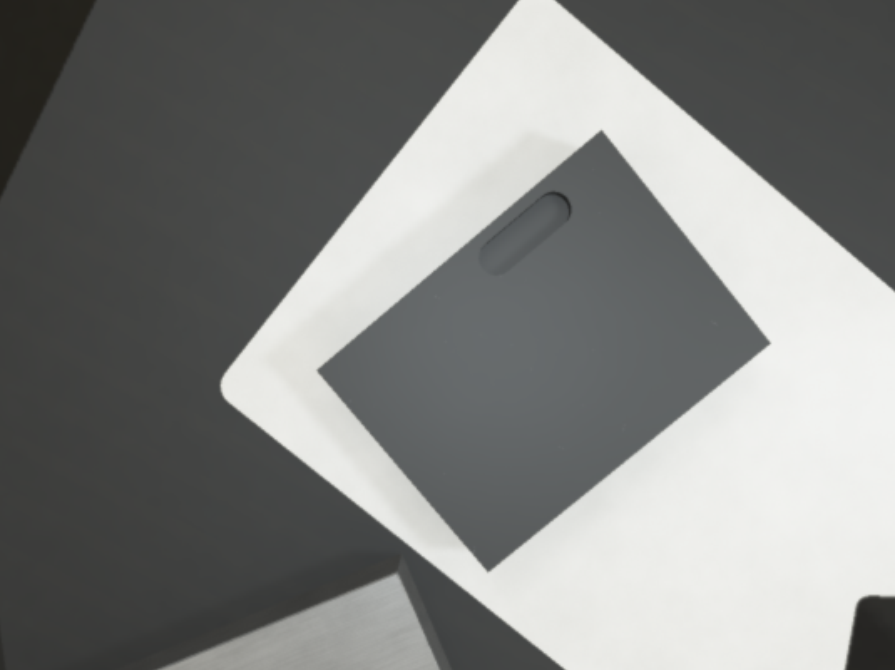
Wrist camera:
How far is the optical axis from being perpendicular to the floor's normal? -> Around 90 degrees.
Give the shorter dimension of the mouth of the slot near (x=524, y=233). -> Around 1.6 centimetres.
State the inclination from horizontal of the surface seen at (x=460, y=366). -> Around 0 degrees.
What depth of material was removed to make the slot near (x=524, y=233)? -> Around 0.8 centimetres.
